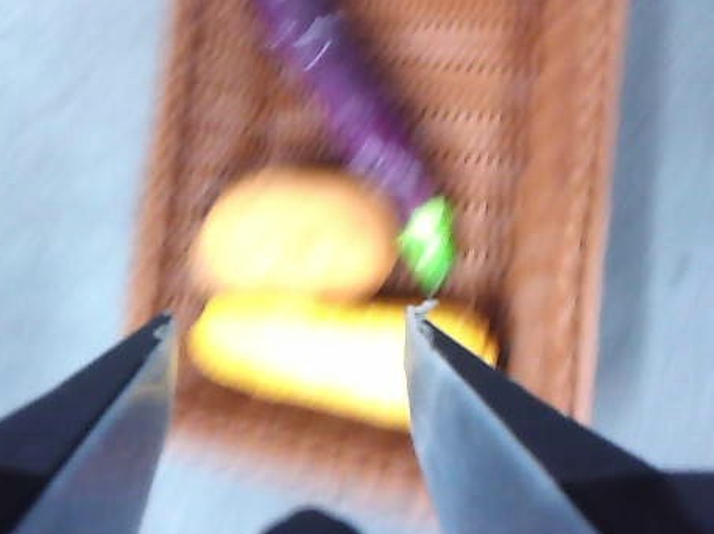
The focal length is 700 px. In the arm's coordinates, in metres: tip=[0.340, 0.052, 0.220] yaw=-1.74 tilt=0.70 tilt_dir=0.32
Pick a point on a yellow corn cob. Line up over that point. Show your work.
Yellow corn cob: pixel (329, 360)
Spot straight below the gripper: (462, 349)
Error right in the image ≈ -0.047 m
Error up in the image ≈ -0.006 m
Image right, in the arm's axes = (cos(yaw), sin(yaw)) = (cos(-1.74), sin(-1.74)) = (-0.168, -0.986)
Image up, in the arm's axes = (-sin(yaw), cos(yaw)) = (0.986, -0.168)
Move = error right × image right + error up × image up = -0.047 × (-0.168, -0.986) + (-0.006) × (0.986, -0.168) = (0.002, 0.047) m
Target = tip + move = (0.340, 0.052) + (0.002, 0.047) = (0.342, 0.099) m
Distance to move = √(0.002² + 0.047²) = 0.047 m
Lined up before moving (within 0.02 m)? 0.047 ≥ 0.02, so no
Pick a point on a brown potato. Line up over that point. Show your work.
Brown potato: pixel (293, 234)
Spot straight below the gripper: (462, 349)
Error right in the image ≈ -0.054 m
Error up in the image ≈ 0.044 m
Image right, in the arm's axes = (cos(yaw), sin(yaw)) = (cos(-1.74), sin(-1.74)) = (-0.168, -0.986)
Image up, in the arm's axes = (-sin(yaw), cos(yaw)) = (0.986, -0.168)
Move = error right × image right + error up × image up = -0.054 × (-0.168, -0.986) + 0.044 × (0.986, -0.168) = (0.052, 0.046) m
Target = tip + move = (0.340, 0.052) + (0.052, 0.046) = (0.392, 0.098) m
Distance to move = √(0.052² + 0.046²) = 0.069 m
Lined up before moving (within 0.02 m)? 0.069 ≥ 0.02, so no
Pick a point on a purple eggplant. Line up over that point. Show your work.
Purple eggplant: pixel (345, 103)
Spot straight below the gripper: (462, 349)
Error right in the image ≈ -0.035 m
Error up in the image ≈ 0.100 m
Image right, in the arm's axes = (cos(yaw), sin(yaw)) = (cos(-1.74), sin(-1.74)) = (-0.168, -0.986)
Image up, in the arm's axes = (-sin(yaw), cos(yaw)) = (0.986, -0.168)
Move = error right × image right + error up × image up = -0.035 × (-0.168, -0.986) + 0.100 × (0.986, -0.168) = (0.104, 0.018) m
Target = tip + move = (0.340, 0.052) + (0.104, 0.018) = (0.444, 0.070) m
Distance to move = √(0.104² + 0.018²) = 0.106 m
Lined up before moving (within 0.02 m)? 0.106 ≥ 0.02, so no
